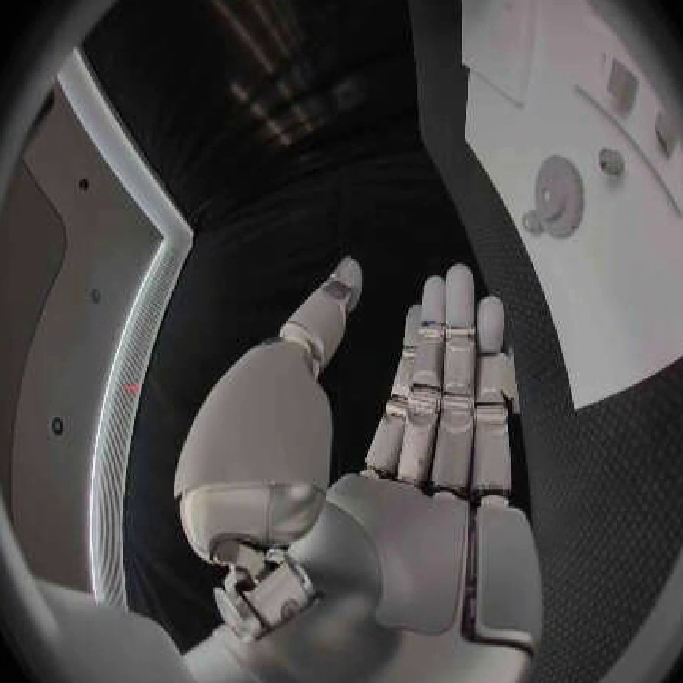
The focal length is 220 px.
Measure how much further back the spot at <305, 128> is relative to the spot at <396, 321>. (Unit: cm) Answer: 22.4 cm
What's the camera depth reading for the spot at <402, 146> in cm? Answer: 102.6 cm
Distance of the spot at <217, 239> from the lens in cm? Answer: 130.2 cm
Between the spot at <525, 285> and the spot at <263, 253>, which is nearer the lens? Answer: the spot at <525, 285>
